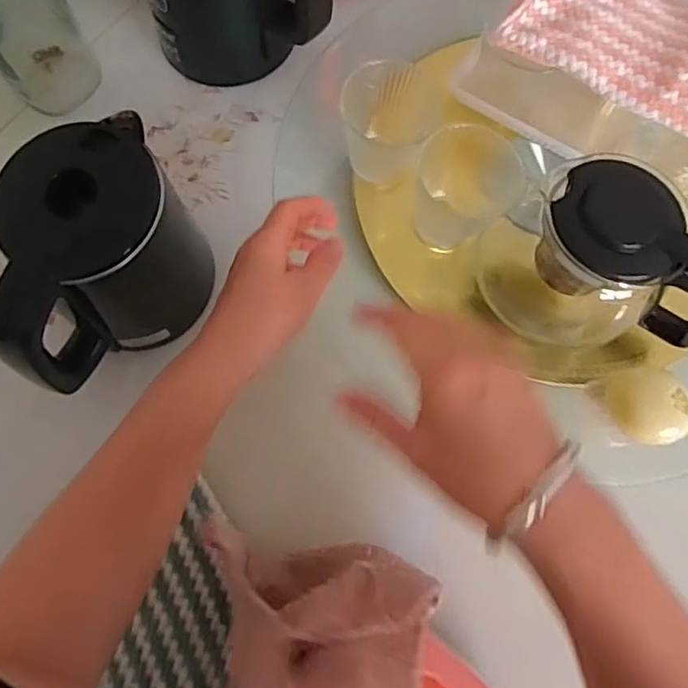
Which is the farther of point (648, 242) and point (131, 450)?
point (648, 242)

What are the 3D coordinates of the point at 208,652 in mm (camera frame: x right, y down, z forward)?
(-95, 198, 464)

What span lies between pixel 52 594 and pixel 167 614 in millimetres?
146

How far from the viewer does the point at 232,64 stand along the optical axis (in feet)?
1.756

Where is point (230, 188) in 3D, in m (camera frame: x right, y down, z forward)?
(-0.108, -0.151, 0.547)

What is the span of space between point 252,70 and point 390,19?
0.765ft

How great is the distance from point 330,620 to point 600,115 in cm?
43.4

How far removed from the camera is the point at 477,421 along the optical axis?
287mm

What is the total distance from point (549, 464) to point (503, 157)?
30.8 cm

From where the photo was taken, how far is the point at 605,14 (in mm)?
431

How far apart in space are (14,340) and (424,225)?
338 millimetres

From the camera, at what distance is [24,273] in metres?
0.391

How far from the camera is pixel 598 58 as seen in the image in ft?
1.384

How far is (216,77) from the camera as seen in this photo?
1.803ft

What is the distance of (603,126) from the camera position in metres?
0.509

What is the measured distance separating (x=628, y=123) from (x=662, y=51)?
8.3 cm

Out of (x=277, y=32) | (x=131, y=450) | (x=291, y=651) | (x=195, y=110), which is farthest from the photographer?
(x=195, y=110)

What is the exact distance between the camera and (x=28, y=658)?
328 millimetres

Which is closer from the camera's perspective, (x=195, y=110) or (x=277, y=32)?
(x=277, y=32)

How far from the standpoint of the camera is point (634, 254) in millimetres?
391

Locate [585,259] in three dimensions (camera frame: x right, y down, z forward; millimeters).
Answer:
(153, -60, 400)

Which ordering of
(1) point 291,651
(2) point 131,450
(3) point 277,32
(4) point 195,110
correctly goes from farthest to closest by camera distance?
(4) point 195,110 → (3) point 277,32 → (1) point 291,651 → (2) point 131,450

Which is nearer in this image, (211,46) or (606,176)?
(606,176)
